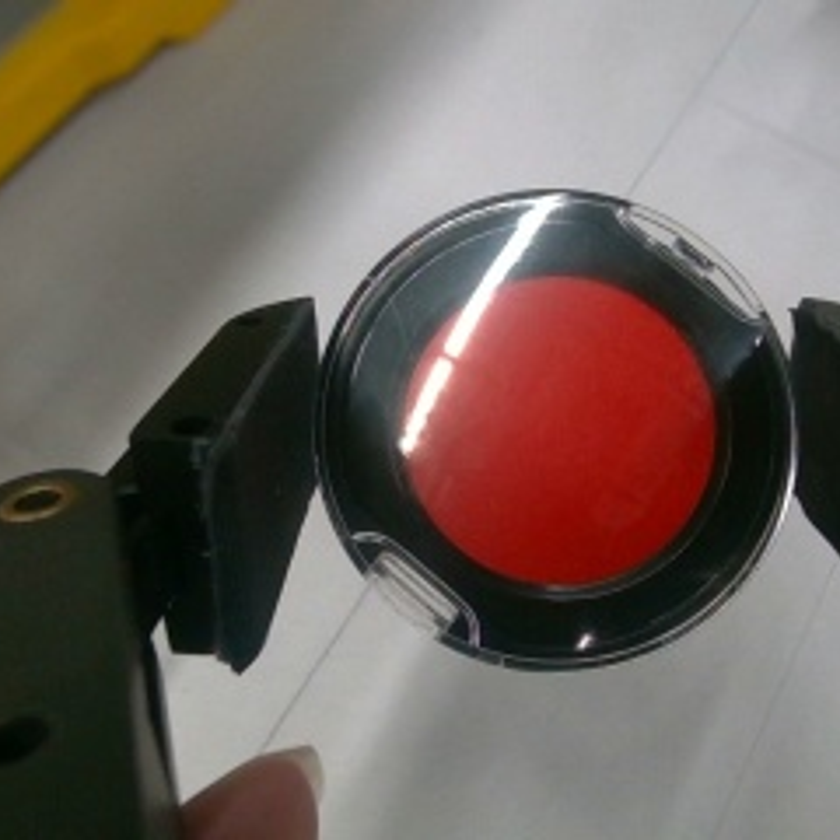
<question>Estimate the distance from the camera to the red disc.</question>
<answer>roughly 90 millimetres</answer>
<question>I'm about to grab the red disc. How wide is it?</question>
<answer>roughly 37 millimetres</answer>
